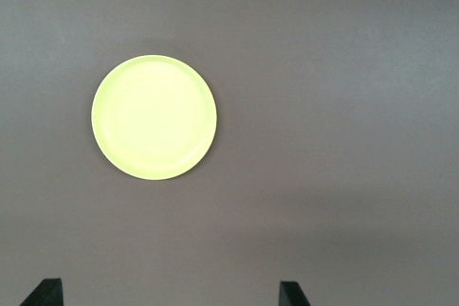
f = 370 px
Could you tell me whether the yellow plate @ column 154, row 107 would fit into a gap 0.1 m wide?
no
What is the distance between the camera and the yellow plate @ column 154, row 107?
Somewhere near 556 mm.
